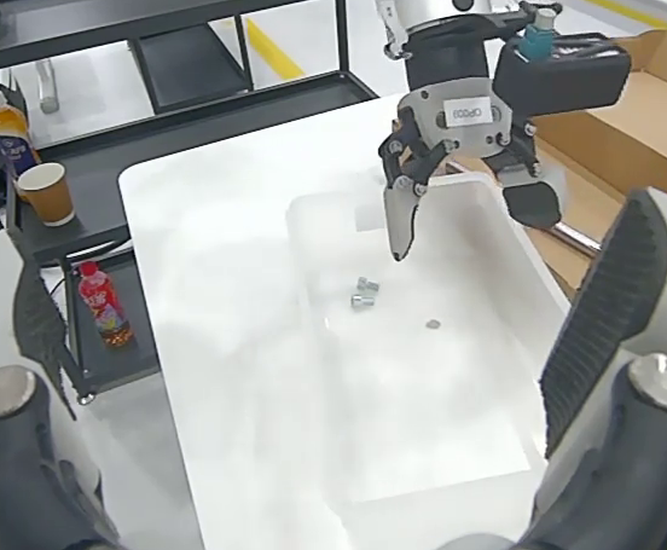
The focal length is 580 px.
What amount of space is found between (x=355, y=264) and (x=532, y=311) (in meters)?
0.17

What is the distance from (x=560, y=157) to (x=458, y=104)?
36.9 cm

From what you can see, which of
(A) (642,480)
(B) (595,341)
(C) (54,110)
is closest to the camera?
(A) (642,480)

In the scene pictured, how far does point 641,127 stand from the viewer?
659 millimetres

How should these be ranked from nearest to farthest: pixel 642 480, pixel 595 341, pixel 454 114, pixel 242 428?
pixel 642 480 → pixel 595 341 → pixel 454 114 → pixel 242 428

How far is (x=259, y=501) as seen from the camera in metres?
0.44

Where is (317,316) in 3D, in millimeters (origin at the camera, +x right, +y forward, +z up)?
(-18, 539, -37)

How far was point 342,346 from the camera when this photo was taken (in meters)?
0.52

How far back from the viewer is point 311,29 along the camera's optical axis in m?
2.58

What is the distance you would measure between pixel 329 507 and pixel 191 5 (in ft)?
2.48

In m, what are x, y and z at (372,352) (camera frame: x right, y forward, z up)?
(0.029, 0.510, -0.065)

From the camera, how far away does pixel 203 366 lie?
1.689 feet

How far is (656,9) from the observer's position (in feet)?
8.00

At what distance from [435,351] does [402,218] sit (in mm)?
152

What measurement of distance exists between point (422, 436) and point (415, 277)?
15.3 centimetres

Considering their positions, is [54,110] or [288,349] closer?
[288,349]

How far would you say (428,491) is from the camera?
432 mm

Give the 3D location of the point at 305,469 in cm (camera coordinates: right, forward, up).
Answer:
(-2.3, 45.0, -13.7)

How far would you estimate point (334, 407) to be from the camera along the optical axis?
48.0 centimetres

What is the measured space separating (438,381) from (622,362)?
0.42 m

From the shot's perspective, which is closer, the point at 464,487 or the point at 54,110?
the point at 464,487

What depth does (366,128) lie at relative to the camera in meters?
0.72

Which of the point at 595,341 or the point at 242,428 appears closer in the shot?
the point at 595,341
